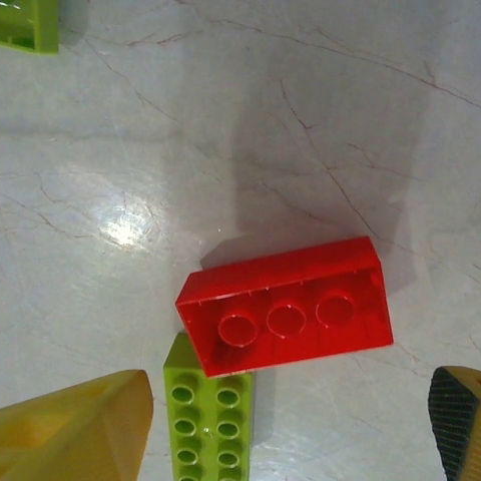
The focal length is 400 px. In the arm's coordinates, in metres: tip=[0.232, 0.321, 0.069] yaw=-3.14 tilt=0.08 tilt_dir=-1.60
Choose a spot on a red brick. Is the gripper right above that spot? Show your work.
Red brick: pixel (285, 316)
Spot straight below the gripper: (290, 314)
Error right in the picture ≈ -0.001 m
Error up in the picture ≈ -0.001 m
Picture right, in the arm's axes = (cos(yaw), sin(yaw)) = (cos(-3.14), sin(-3.14)) = (-1.000, -0.002)
Picture up, in the arm's axes = (-sin(yaw), cos(yaw)) = (0.002, -1.000)
Move = error right × picture right + error up × picture up = -0.001 × (-1.000, -0.002) + (-0.001) × (0.002, -1.000) = (0.001, 0.001) m
Target = tip + move = (0.232, 0.321) + (0.001, 0.001) = (0.233, 0.322) m
Length of the move = √(0.001² + 0.001²) = 0.001 m
Lined up (within 0.02 m)? 0.001 < 0.02, so yes
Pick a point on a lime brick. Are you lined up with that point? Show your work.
Lime brick: pixel (207, 420)
Spot straight below the gripper: (290, 314)
Error right in the picture ≈ -0.031 m
Error up in the picture ≈ -0.049 m
Picture right, in the arm's axes = (cos(yaw), sin(yaw)) = (cos(-3.14), sin(-3.14)) = (-1.000, -0.002)
Picture up, in the arm's axes = (-sin(yaw), cos(yaw)) = (0.002, -1.000)
Move = error right × picture right + error up × picture up = -0.031 × (-1.000, -0.002) + (-0.049) × (0.002, -1.000) = (0.031, 0.049) m
Target = tip + move = (0.232, 0.321) + (0.031, 0.049) = (0.263, 0.370) m
Length of the move = √(0.031² + 0.049²) = 0.058 m
Lined up (within 0.02 m)? 0.058 ≥ 0.02, so no
